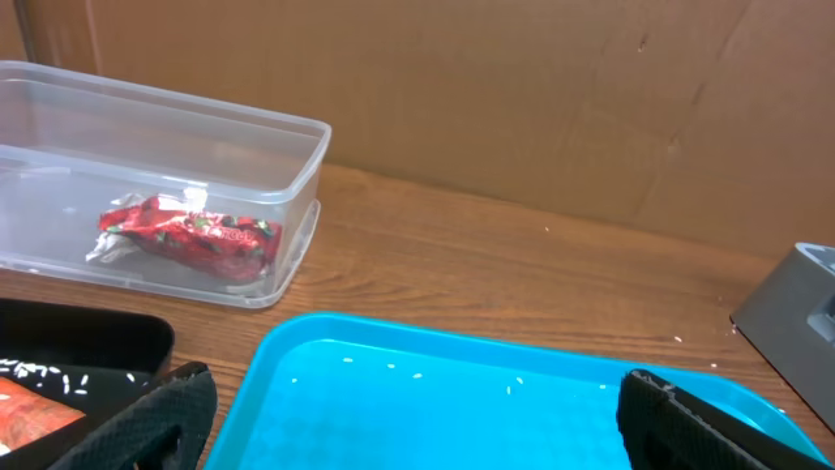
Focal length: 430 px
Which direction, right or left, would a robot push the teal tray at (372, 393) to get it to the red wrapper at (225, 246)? left
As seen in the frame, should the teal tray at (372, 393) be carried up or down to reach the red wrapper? up
